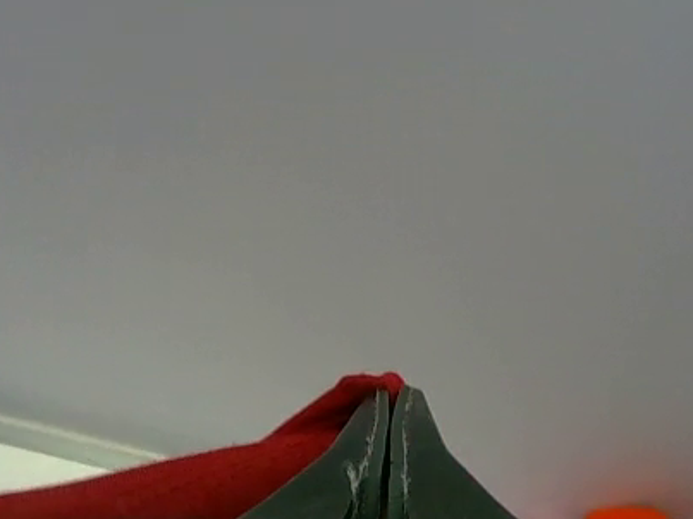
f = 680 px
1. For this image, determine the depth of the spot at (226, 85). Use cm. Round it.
57 centimeters
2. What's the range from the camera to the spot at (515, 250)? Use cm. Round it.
58 centimeters
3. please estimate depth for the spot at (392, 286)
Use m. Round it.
0.63 meters
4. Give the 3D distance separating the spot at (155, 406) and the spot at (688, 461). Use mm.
595 millimeters
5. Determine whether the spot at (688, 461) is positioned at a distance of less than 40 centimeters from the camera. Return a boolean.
false
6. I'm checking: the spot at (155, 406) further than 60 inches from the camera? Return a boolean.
false
